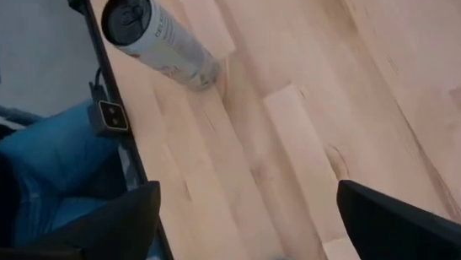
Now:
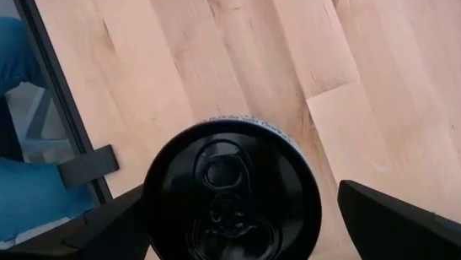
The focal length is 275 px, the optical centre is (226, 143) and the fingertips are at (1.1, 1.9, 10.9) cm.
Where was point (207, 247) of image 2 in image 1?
out of view
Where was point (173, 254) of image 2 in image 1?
out of view
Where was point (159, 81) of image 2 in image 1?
[221, 225]
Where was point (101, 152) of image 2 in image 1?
out of view
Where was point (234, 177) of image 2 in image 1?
out of view
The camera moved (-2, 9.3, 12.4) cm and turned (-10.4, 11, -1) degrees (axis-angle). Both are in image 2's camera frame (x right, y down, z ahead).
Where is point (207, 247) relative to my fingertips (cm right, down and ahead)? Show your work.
Match in image 1: out of view, so can't triangulate
Depth ≈ 9.3 cm
Right of the camera = (x - centre x) × depth / focal length = (207 - 226) × 9.3 / 275 = -0.6 cm
Down from the camera = (y - centre y) × depth / focal length = (247 - 143) × 9.3 / 275 = 3.5 cm
Offset = (right, down, depth) - fingertips = (-0.6, 3.5, 9.3) - (1.1, 1.9, 10.9) = (-1.7, 1.6, -1.6) cm
If I closed now, would that point be between the fingertips? yes
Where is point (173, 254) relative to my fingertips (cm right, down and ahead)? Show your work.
Match in image 1: out of view, so can't triangulate
Depth ≈ 9.3 cm
Right of the camera = (x - centre x) × depth / focal length = (173 - 226) × 9.3 / 275 = -1.8 cm
Down from the camera = (y - centre y) × depth / focal length = (254 - 143) × 9.3 / 275 = 3.8 cm
Offset = (right, down, depth) - fingertips = (-1.8, 3.8, 9.3) - (1.1, 1.9, 10.9) = (-2.9, 1.9, -1.6) cm
If I closed now, would that point be between the fingertips? maybe
